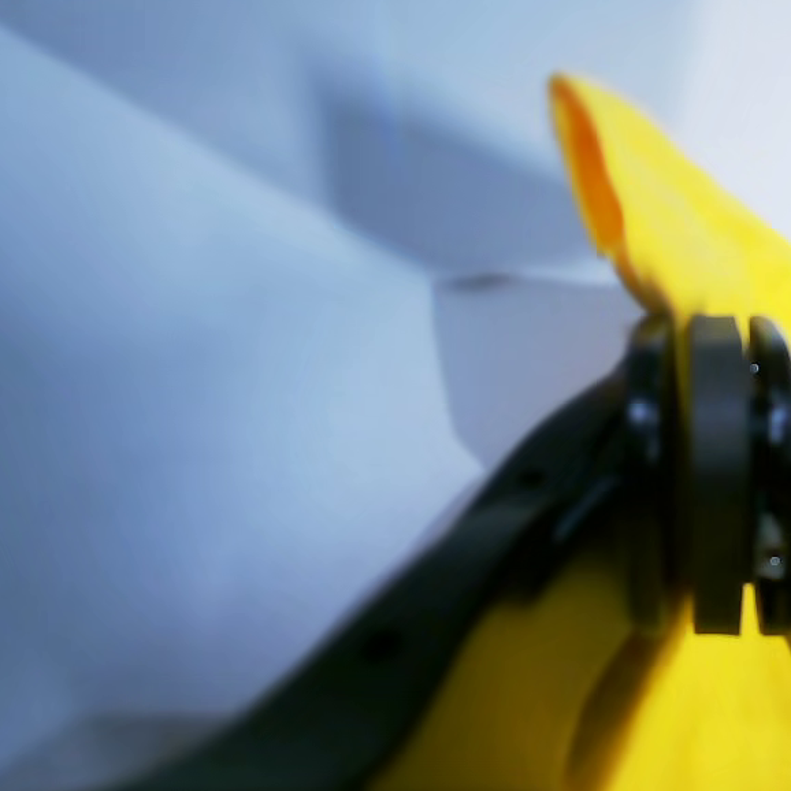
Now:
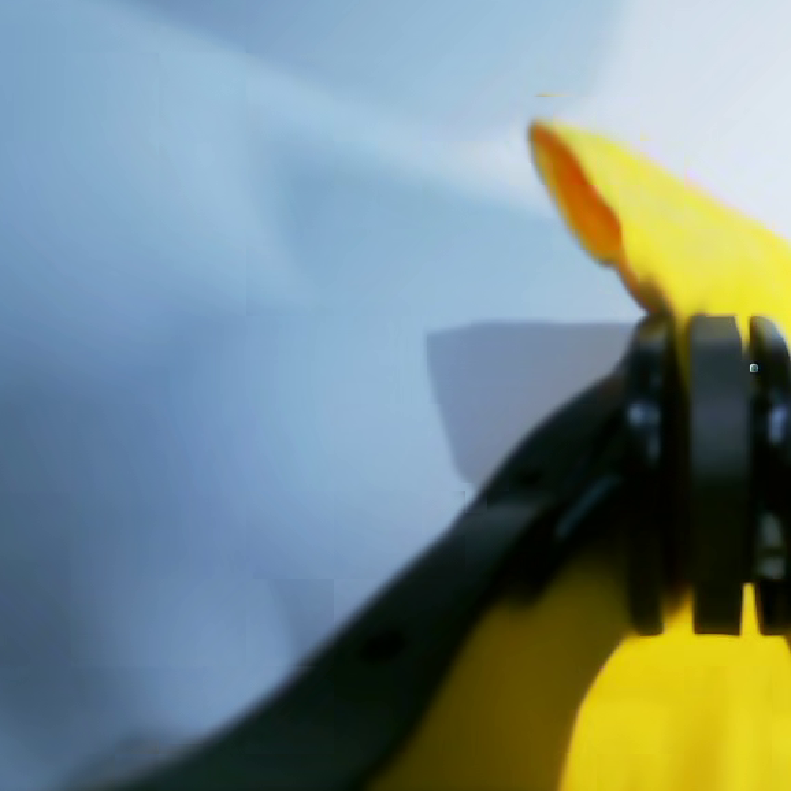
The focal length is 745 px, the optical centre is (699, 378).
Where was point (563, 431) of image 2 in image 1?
on the gripper
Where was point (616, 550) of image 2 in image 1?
on the gripper
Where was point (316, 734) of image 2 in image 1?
on the gripper
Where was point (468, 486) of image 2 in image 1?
hidden
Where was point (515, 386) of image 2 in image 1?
hidden
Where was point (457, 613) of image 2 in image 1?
on the gripper
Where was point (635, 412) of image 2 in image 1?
on the gripper
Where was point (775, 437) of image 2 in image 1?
on the gripper
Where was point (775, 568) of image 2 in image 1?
on the gripper
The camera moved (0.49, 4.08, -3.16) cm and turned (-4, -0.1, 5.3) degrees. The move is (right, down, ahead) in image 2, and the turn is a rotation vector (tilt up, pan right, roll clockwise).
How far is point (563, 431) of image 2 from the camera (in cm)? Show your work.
In image 1: it moves with the camera, so can't triangulate
Depth by eye: about 9.3 cm
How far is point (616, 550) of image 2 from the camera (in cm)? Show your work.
In image 1: it moves with the camera, so can't triangulate
Depth by eye: about 9.3 cm
